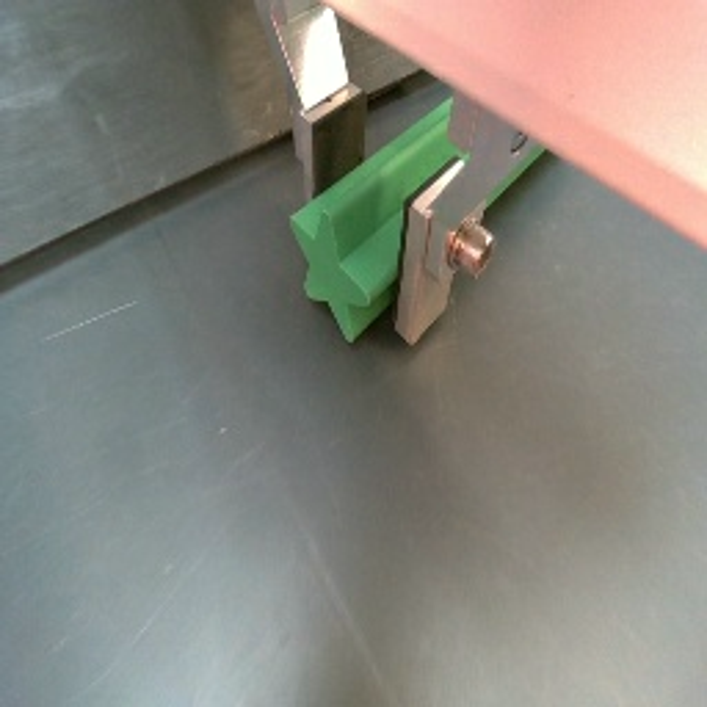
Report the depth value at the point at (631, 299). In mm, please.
about 156 mm
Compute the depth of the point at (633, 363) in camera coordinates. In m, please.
about 0.144 m
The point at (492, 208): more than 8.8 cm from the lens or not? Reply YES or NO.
YES
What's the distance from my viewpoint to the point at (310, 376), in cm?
about 13.9 cm
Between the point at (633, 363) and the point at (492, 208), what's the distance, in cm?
about 6.8 cm
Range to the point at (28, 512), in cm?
about 11.7 cm
